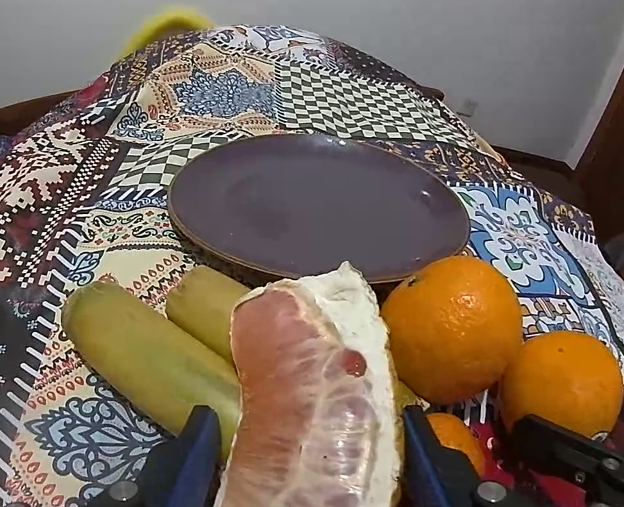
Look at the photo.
depth from camera for point (22, 475)
(in metres)
About 0.095 m.
Estimate, in the real 3D scene, the distance from point (499, 33) to point (551, 40). (in metres)
About 0.316 m.
How far does the camera sit from point (499, 33) in metres?
About 1.396 m.
